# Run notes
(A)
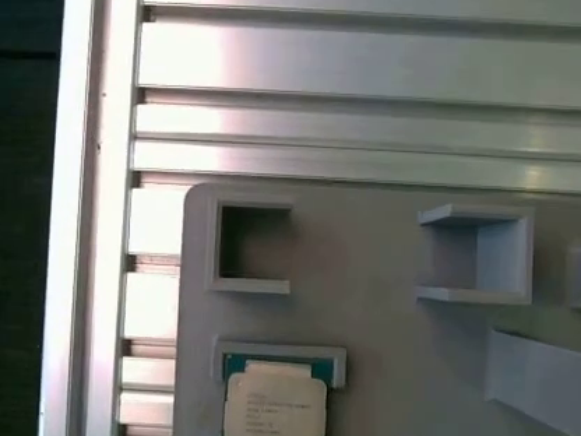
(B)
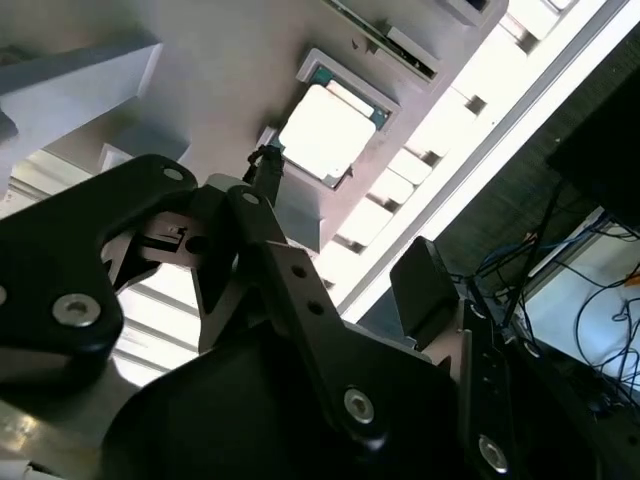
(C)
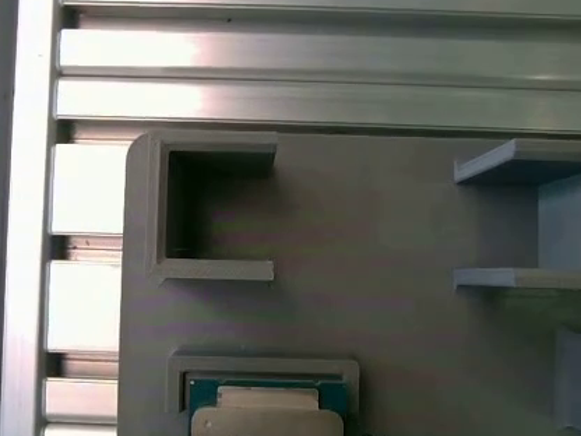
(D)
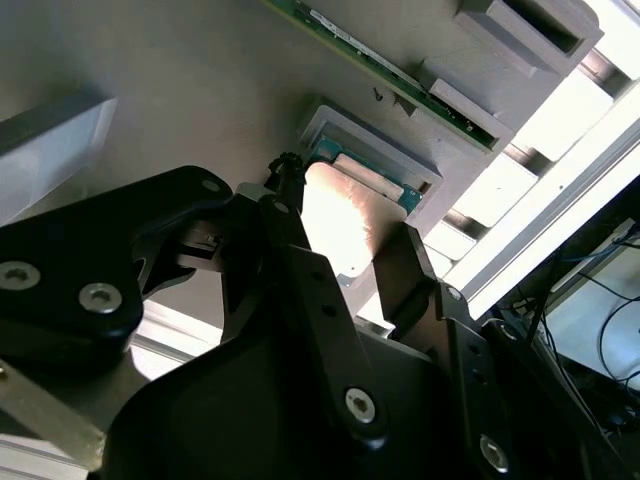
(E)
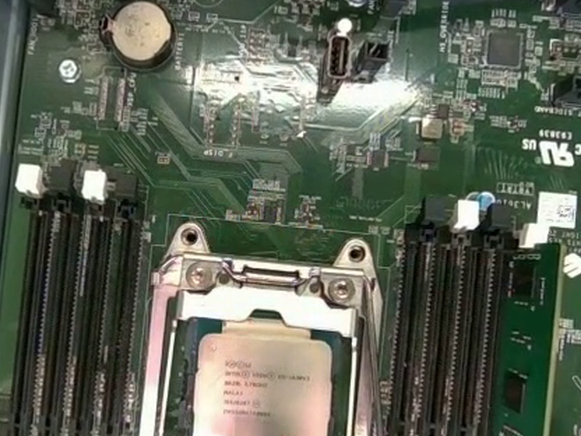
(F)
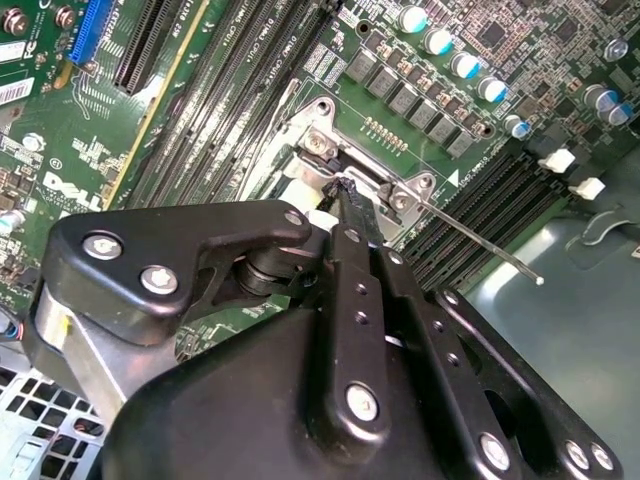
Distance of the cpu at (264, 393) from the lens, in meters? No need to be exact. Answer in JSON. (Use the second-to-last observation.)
{"answer_m": 0.17}
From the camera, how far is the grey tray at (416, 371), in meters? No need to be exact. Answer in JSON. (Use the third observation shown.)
{"answer_m": 0.18}
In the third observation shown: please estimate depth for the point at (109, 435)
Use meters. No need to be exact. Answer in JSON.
{"answer_m": 0.18}
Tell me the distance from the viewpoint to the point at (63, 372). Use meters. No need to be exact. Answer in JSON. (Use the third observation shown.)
{"answer_m": 0.18}
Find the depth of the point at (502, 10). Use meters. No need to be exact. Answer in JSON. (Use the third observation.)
{"answer_m": 0.20}
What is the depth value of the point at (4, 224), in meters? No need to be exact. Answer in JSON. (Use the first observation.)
{"answer_m": 1.05}
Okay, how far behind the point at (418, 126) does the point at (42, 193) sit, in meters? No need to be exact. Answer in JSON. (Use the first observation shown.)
{"answer_m": 0.79}
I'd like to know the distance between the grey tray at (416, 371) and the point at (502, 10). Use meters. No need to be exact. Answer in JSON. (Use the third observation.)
{"answer_m": 0.13}
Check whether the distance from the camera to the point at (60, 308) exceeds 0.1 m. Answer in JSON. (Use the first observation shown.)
{"answer": true}
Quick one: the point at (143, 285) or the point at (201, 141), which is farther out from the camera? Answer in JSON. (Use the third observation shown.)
{"answer": "point at (143, 285)"}
